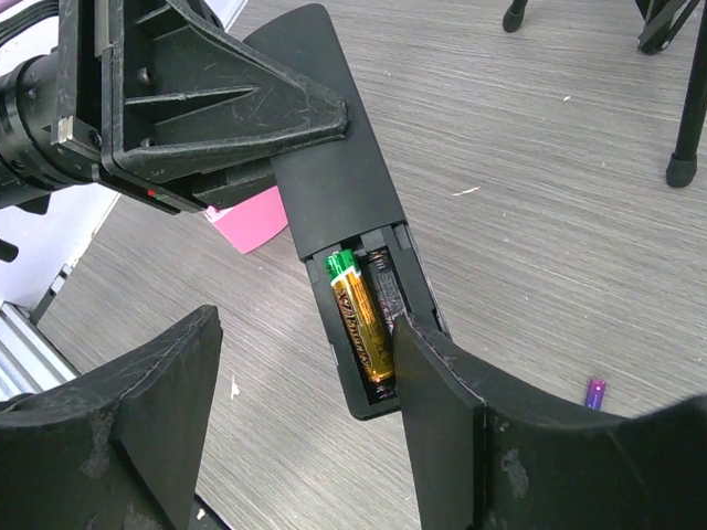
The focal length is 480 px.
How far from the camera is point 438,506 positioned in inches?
3.87

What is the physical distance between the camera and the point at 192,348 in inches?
4.40

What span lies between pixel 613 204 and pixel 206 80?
35.0 cm

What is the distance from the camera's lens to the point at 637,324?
36.8 centimetres

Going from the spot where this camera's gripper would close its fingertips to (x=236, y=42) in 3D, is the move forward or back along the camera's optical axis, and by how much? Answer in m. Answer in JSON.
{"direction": "forward", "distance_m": 0.023}

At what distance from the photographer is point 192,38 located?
0.181m

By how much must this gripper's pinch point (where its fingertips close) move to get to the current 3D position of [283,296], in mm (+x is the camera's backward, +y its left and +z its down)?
(-334, 57, 15)

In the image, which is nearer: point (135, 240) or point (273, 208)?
point (273, 208)

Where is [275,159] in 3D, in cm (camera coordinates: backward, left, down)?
(-17.1, 2.9, -3.8)

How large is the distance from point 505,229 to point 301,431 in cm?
25.5

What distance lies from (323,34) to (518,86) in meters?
0.352

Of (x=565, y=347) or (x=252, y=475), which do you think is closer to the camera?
(x=565, y=347)

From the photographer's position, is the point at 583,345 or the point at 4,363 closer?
the point at 583,345

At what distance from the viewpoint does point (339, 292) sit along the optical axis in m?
0.152

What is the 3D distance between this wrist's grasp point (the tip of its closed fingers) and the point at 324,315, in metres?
0.009

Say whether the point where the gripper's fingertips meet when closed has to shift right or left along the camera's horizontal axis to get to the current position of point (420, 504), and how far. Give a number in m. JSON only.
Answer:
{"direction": "right", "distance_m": 0.031}

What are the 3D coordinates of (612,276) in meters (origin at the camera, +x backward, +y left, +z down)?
(-0.385, -0.200, 0.009)

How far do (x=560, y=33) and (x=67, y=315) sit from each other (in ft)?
2.126

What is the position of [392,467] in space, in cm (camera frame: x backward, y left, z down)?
(-39.1, -3.1, 16.5)

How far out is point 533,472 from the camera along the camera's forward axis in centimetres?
5.8

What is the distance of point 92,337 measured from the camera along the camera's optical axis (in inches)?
22.03

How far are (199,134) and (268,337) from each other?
0.325 m

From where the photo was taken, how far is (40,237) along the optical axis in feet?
2.071

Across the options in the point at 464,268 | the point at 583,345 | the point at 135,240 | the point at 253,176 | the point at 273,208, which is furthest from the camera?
the point at 135,240

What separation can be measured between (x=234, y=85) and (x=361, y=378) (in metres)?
0.114

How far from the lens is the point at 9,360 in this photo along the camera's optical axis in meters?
0.594

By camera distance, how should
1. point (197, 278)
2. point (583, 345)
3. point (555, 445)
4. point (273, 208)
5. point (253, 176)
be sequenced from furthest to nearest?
point (197, 278) > point (273, 208) > point (583, 345) > point (253, 176) > point (555, 445)
